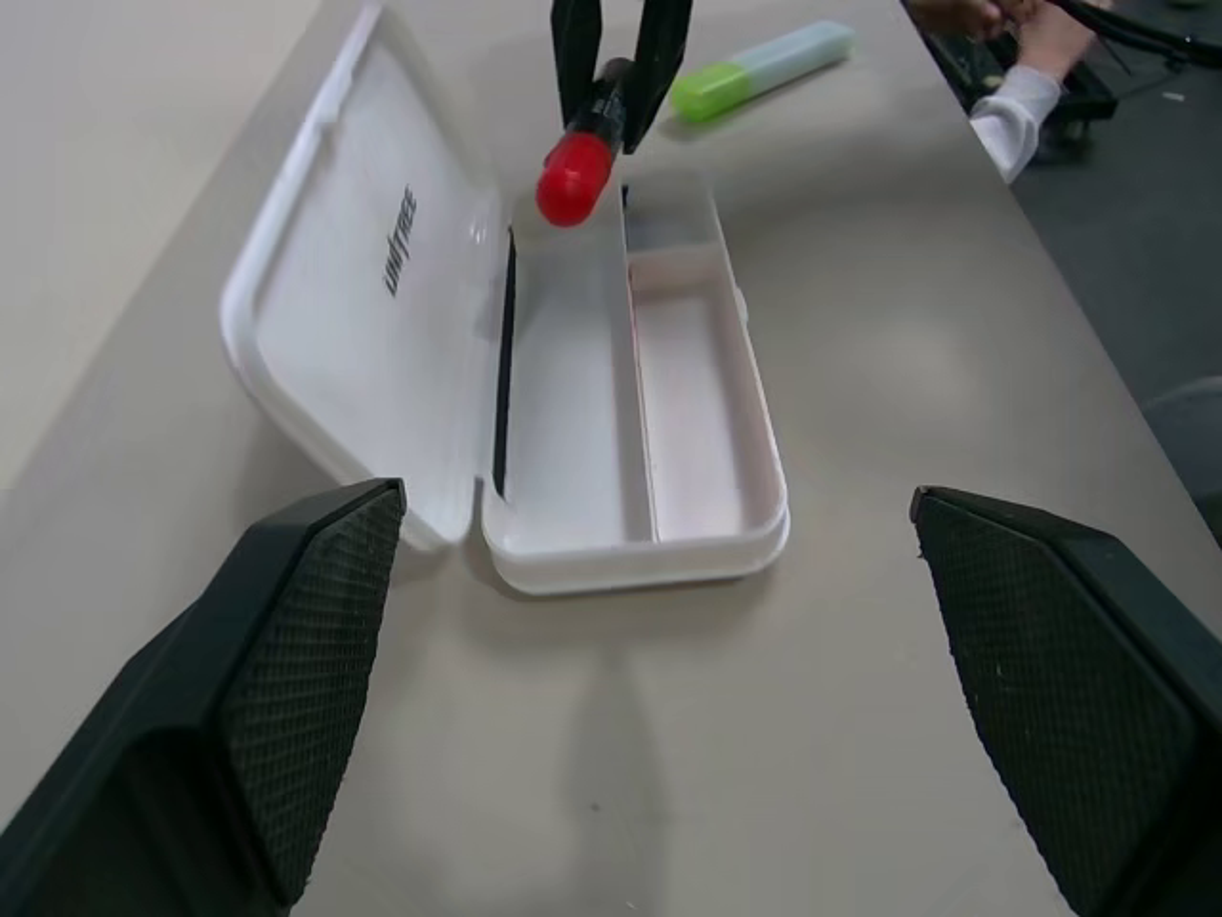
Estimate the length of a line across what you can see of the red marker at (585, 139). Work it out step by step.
Actual size: about 1.7 cm
Endpoints: (566, 129), (615, 155)
Size in pixels = sqrt((615 - 566)^2 + (155 - 129)^2) = 55 px
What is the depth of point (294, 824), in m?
0.07
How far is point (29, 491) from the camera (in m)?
0.28
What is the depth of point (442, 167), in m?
0.26
